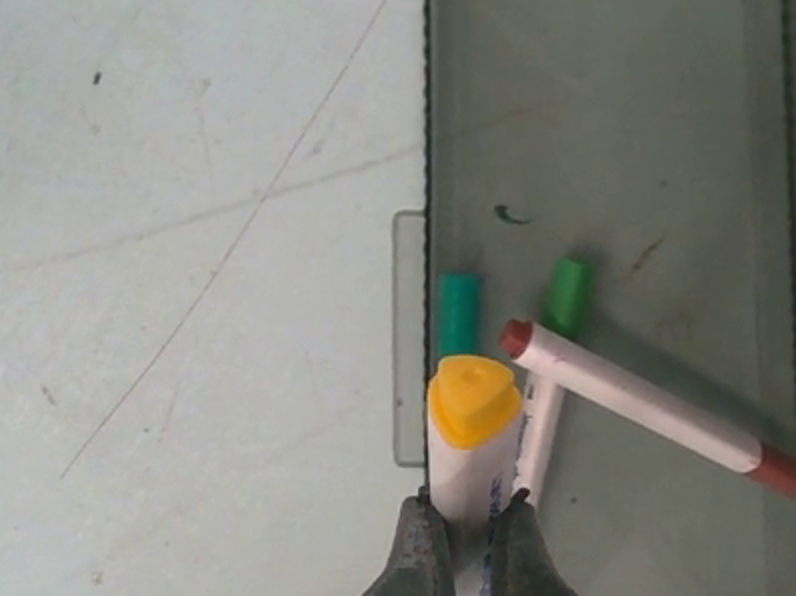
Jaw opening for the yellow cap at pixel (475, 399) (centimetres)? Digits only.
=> 1.2
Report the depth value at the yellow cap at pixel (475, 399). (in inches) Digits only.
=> 4.5
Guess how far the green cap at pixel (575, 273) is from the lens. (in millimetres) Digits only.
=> 269
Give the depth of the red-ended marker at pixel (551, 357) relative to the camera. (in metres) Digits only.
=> 0.256
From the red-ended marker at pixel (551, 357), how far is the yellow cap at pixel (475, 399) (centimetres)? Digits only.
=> 14.5
